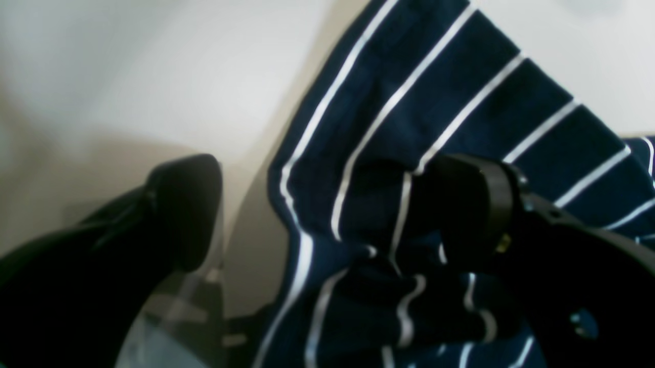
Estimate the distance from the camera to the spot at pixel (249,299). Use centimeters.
approx. 10.8 cm

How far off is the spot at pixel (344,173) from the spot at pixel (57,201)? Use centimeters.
approx. 10.5 cm

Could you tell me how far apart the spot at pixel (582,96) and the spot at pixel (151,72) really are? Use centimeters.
approx. 17.5 cm

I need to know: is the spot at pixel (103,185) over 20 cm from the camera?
no

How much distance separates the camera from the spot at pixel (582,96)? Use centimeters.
approx. 11.9 cm

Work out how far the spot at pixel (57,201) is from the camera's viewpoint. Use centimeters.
approx. 10.0 cm

